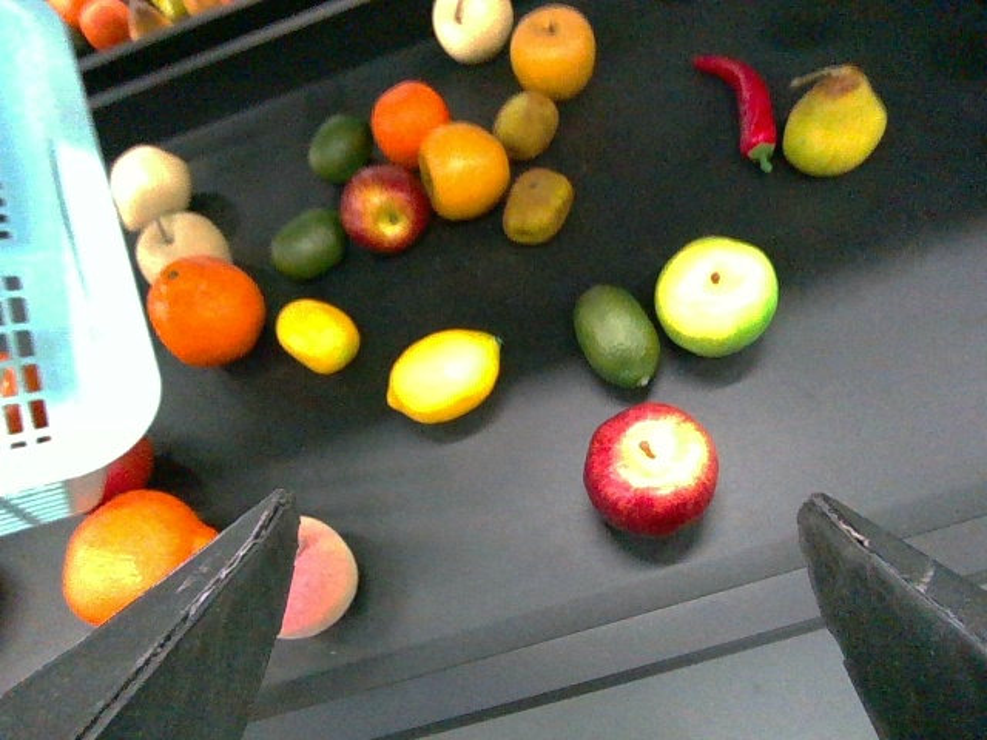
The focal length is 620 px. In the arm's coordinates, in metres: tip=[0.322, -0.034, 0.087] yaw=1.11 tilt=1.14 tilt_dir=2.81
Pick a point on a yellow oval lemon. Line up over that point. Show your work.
Yellow oval lemon: pixel (446, 376)
Going straight down, the gripper lands at: (646, 715)
Error right in the image ≈ -0.114 m
Error up in the image ≈ 0.214 m
Image right, in the arm's axes = (cos(yaw), sin(yaw)) = (cos(1.11), sin(1.11)) = (0.445, 0.896)
Image up, in the arm's axes = (-sin(yaw), cos(yaw)) = (-0.896, 0.445)
Move = error right × image right + error up × image up = -0.114 × (0.445, 0.896) + 0.214 × (-0.896, 0.445) = (-0.242, -0.007) m
Goal = tip + move = (0.322, -0.034) + (-0.242, -0.007) = (0.080, -0.041) m
Length of the move = √((-0.242)² + (-0.007)²) = 0.242 m
Already lined up (within 0.02 m)? 0.242 ≥ 0.02, so no
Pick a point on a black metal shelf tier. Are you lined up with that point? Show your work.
Black metal shelf tier: pixel (878, 370)
Going straight down, the gripper lands at: (646, 715)
Error right in the image ≈ 0.187 m
Error up in the image ≈ 0.212 m
Image right, in the arm's axes = (cos(yaw), sin(yaw)) = (cos(1.11), sin(1.11)) = (0.445, 0.896)
Image up, in the arm's axes = (-sin(yaw), cos(yaw)) = (-0.896, 0.445)
Move = error right × image right + error up × image up = 0.187 × (0.445, 0.896) + 0.212 × (-0.896, 0.445) = (-0.107, 0.262) m
Goal = tip + move = (0.322, -0.034) + (-0.107, 0.262) = (0.215, 0.228) m
Length of the move = √((-0.107)² + 0.262²) = 0.283 m
Lined up (within 0.02 m)? 0.283 ≥ 0.02, so no
